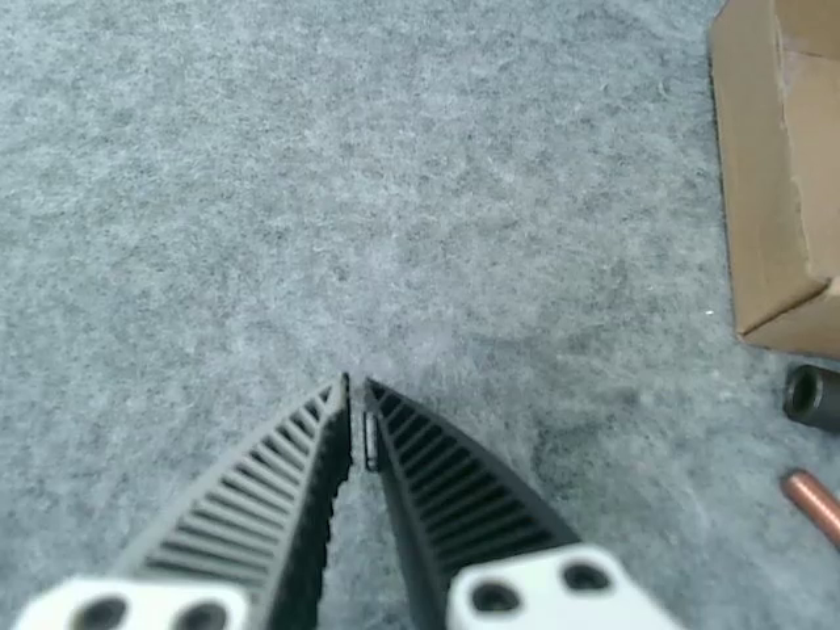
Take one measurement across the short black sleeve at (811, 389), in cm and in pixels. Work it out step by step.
Actual size ≈ 1.8 cm
Edge pixels: (811, 365), (811, 425)
Size in the image = 425 − 365 = 60 px
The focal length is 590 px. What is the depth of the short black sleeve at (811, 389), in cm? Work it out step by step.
Distance = focal length × actual size / size in the image = 590 × 1.8 / 60 = 17.7 cm
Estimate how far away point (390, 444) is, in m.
0.108
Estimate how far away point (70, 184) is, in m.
0.195
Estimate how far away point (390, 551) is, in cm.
15.3
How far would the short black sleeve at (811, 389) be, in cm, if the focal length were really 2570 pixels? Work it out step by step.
Distance = focal length × actual size / size in the image = 2570 × 1.8 / 60 = 77.1 cm
